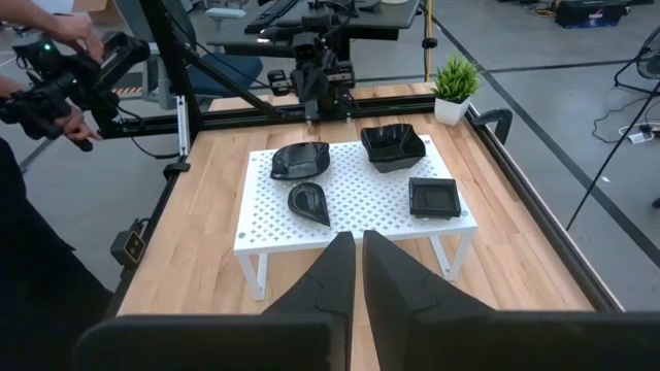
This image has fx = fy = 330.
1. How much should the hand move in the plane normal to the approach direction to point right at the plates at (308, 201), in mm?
Move the gripper 38 mm left and 122 mm down.
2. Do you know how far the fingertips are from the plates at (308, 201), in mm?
My estimate: 347 mm.
